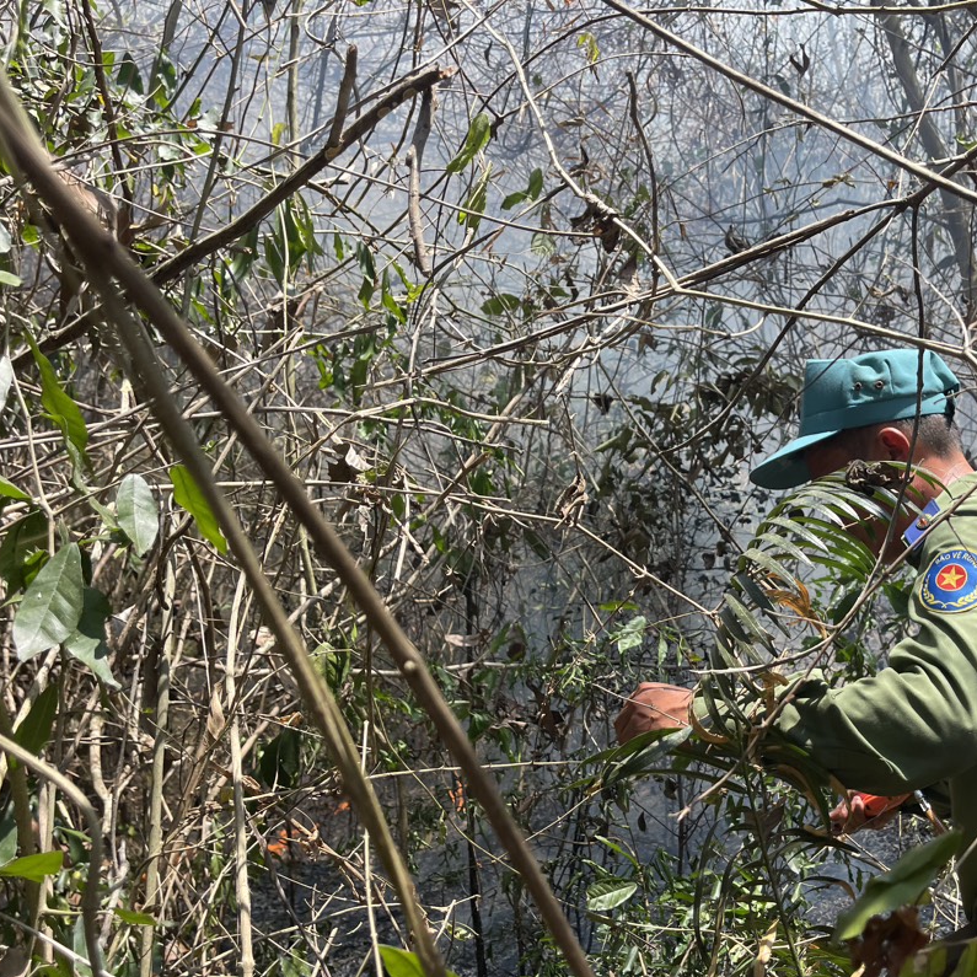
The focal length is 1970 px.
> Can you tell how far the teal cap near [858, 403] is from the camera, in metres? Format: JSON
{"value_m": 2.443}
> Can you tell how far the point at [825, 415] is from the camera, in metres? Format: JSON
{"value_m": 2.478}
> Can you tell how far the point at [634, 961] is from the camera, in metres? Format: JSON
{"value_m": 2.950}
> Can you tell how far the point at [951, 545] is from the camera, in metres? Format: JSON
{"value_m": 2.125}
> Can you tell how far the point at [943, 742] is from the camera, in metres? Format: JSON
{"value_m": 2.030}
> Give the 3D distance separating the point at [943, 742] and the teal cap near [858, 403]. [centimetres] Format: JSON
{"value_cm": 56.8}
